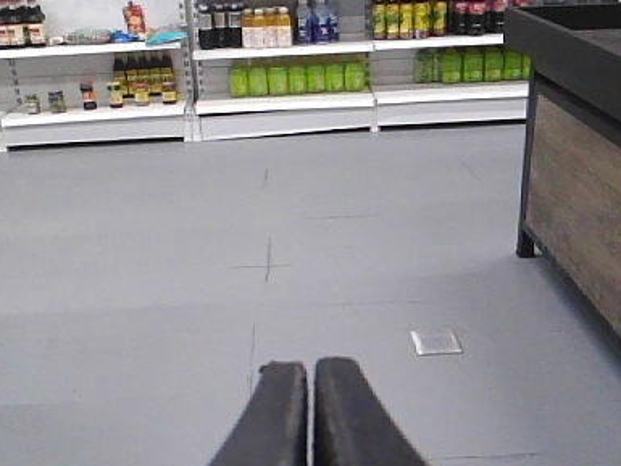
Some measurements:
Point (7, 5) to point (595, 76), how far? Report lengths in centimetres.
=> 316.1 cm
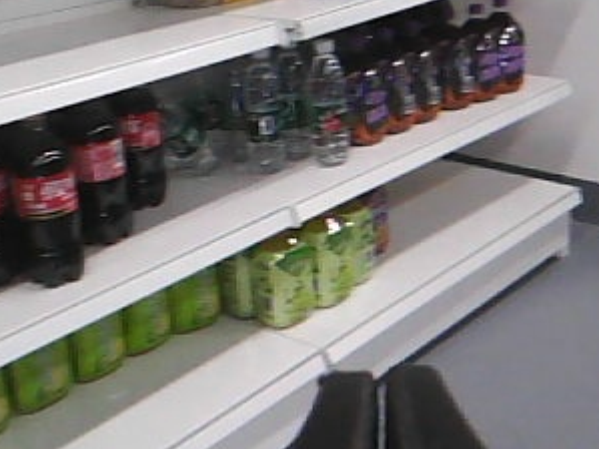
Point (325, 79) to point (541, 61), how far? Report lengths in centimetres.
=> 91.2 cm
